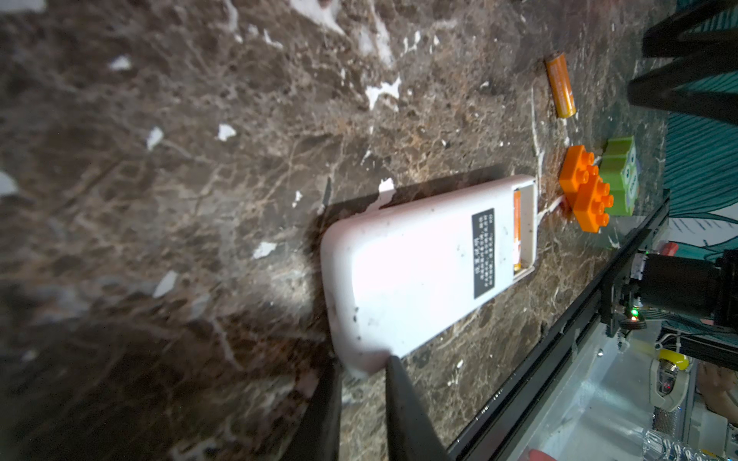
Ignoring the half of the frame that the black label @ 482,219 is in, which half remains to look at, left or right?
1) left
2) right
1
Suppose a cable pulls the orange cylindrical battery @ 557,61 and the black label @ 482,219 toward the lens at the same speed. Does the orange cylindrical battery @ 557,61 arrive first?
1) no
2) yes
1
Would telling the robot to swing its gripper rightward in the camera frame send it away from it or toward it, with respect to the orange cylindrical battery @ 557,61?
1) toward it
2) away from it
1
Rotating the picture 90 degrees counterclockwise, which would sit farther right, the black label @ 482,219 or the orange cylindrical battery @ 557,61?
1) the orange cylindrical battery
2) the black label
2
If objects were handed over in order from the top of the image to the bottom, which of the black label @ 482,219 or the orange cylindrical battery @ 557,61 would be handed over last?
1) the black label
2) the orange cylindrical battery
1
